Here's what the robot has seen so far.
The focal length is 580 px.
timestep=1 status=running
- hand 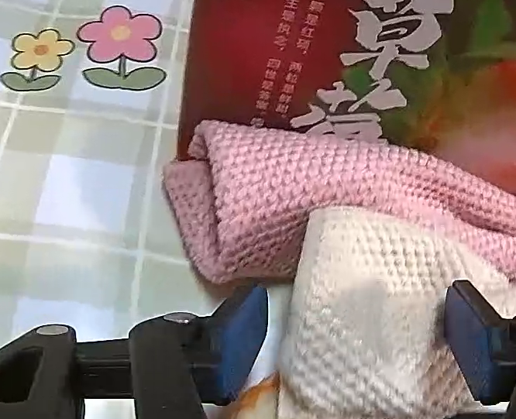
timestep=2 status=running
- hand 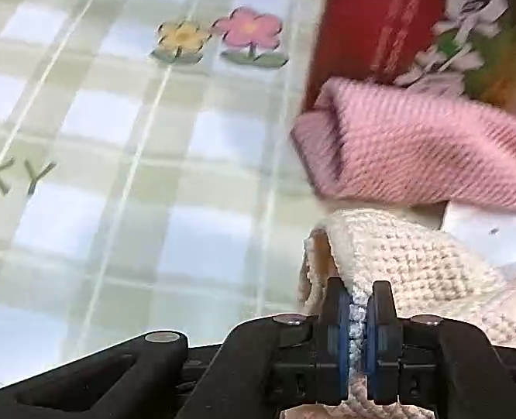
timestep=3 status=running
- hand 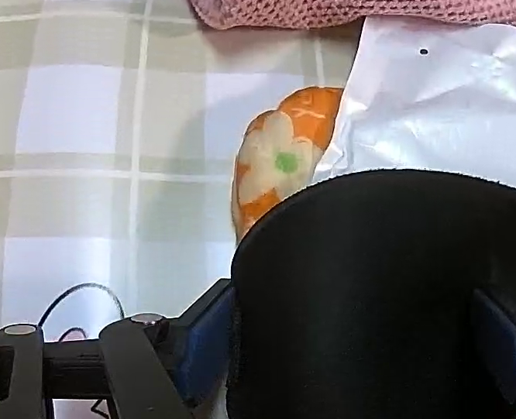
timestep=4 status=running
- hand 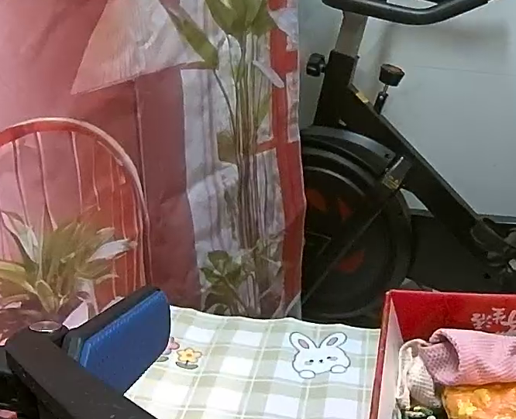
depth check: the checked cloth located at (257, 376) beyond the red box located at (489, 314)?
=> yes
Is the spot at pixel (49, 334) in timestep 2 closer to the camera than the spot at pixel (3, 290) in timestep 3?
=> no
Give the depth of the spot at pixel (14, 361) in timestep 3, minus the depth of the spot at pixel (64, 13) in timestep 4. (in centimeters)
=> -52.7
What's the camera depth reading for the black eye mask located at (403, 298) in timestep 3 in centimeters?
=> 14.5
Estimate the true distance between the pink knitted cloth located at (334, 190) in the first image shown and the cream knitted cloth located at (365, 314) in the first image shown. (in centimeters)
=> 4.8
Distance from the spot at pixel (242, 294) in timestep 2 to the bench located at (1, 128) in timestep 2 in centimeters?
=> 14.6
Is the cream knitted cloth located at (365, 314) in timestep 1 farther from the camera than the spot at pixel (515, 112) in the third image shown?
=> no
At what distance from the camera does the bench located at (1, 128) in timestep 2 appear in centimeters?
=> 26.8
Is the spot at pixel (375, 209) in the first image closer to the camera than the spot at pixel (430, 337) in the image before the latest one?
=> no
